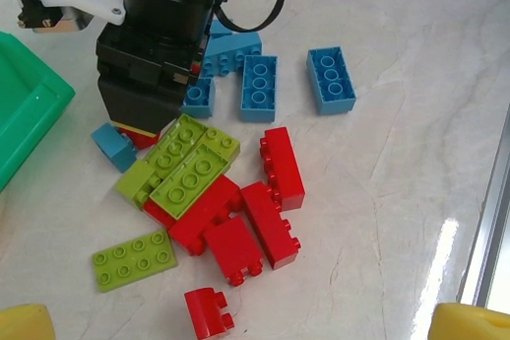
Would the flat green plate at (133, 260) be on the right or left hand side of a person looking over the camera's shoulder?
left
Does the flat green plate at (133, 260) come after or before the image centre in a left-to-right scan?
before
